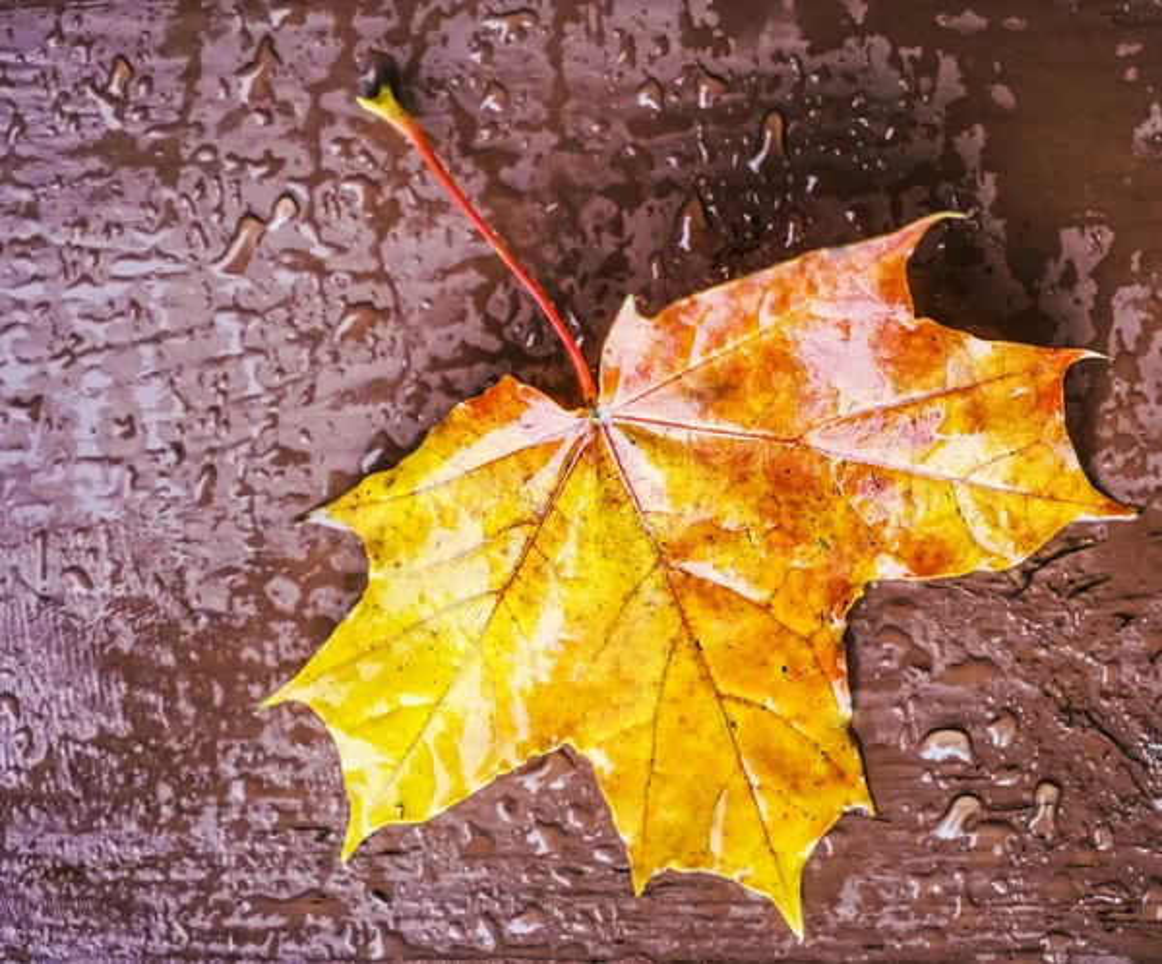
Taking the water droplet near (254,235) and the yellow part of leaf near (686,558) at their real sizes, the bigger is the yellow part of leaf.
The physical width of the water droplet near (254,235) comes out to 0.004 meters.
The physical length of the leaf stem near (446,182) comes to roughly 0.049 meters.
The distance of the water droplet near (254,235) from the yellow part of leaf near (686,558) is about 0.080 meters.
